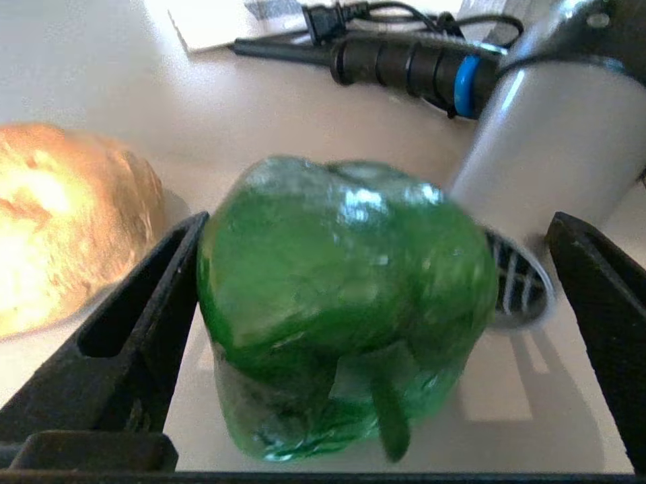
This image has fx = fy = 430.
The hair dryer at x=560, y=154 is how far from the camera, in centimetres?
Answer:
14.6 cm
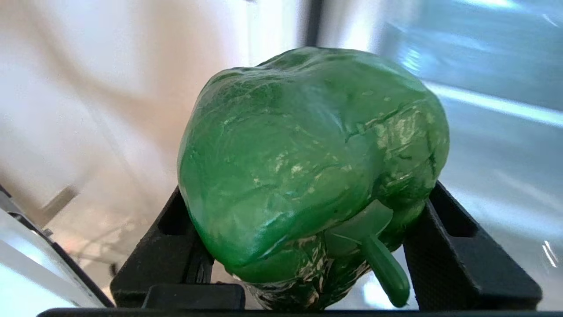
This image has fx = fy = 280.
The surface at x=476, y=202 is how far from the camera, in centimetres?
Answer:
50.2 cm
